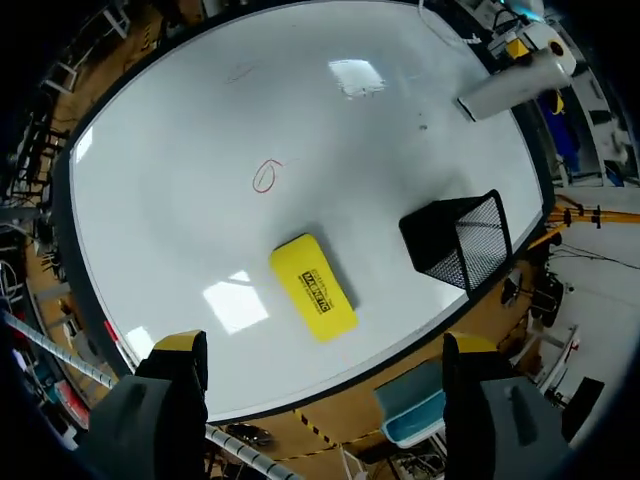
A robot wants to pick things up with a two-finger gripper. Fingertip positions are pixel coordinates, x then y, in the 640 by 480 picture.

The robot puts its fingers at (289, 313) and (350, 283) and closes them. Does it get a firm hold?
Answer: Yes

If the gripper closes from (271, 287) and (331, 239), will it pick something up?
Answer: Yes

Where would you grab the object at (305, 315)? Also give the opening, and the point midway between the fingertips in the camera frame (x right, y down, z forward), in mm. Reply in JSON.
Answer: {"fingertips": [[284, 302], [343, 271]], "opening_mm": 71, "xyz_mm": [-12, 45, 221]}

